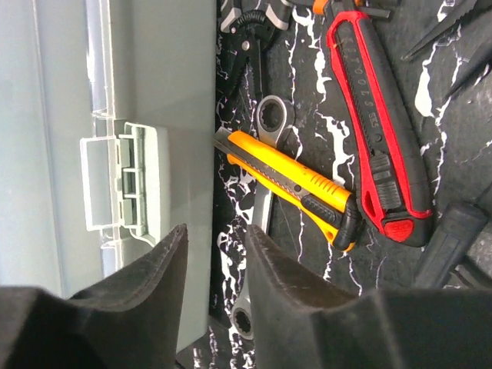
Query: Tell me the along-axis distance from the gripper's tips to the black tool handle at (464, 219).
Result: Estimated 14 mm.
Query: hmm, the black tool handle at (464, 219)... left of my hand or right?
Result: My answer: right.
